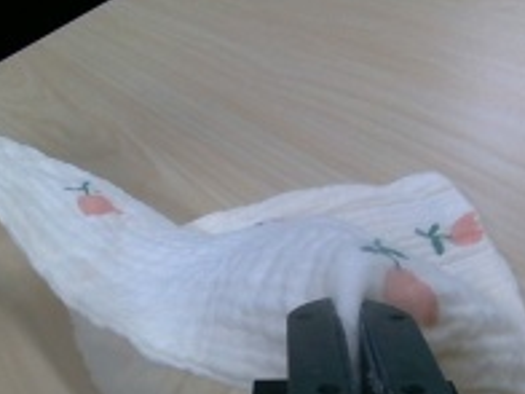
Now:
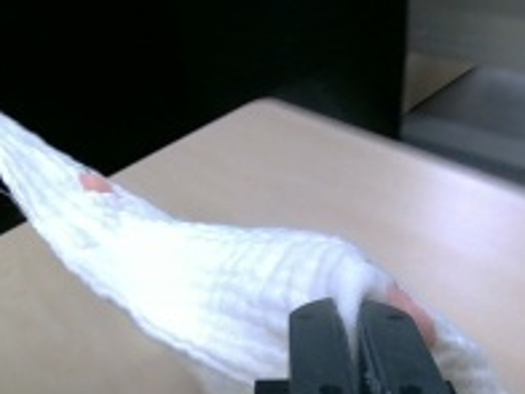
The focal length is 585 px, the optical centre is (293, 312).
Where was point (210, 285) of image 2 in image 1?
moved
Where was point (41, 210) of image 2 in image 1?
moved
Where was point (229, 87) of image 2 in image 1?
out of view
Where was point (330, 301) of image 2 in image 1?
moved
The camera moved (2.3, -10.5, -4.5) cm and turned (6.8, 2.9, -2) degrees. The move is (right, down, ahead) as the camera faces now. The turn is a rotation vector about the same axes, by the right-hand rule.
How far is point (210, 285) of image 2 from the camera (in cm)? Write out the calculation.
Same point in image 1: it moved, so can't triangulate
Depth ≈ 14.9 cm
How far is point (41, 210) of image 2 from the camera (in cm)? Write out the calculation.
Same point in image 1: it moved, so can't triangulate
Depth ≈ 19.5 cm
